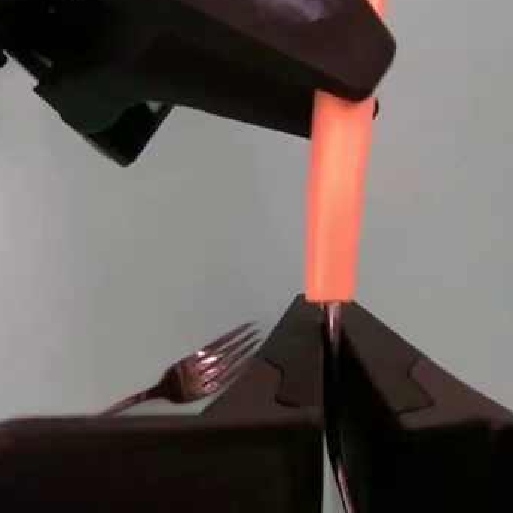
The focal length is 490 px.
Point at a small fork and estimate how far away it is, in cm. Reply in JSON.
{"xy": [214, 365], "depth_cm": 26.9}
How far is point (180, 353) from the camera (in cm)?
28.1
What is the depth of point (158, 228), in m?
0.329
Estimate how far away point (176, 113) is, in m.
0.378
